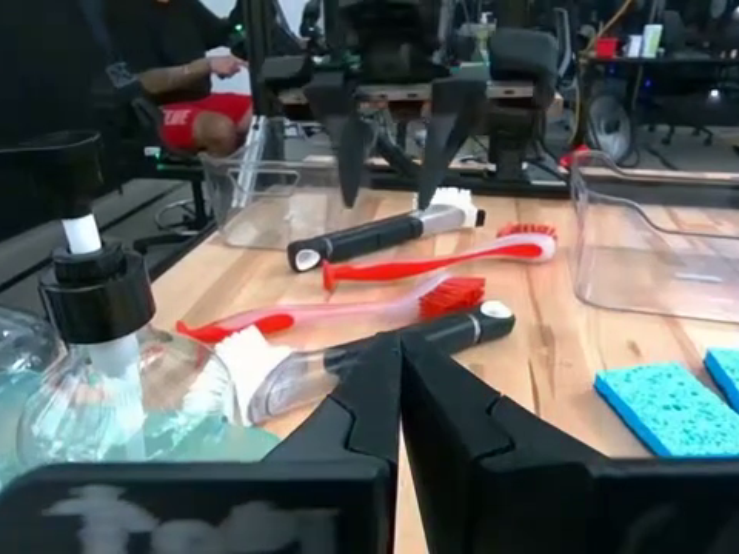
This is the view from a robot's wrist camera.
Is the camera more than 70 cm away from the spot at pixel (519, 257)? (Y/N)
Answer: N.
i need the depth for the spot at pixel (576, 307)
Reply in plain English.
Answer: Close to 45.6 cm.
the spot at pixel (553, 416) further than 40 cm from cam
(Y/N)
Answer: N.
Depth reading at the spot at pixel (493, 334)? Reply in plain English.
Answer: Around 40.3 cm.
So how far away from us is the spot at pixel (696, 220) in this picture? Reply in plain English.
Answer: It's 63.7 cm away.
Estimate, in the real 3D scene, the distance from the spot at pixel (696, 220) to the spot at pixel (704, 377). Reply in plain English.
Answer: Just about 35.2 cm.
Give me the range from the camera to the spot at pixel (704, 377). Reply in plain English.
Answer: The spot at pixel (704, 377) sits about 36.6 cm away.
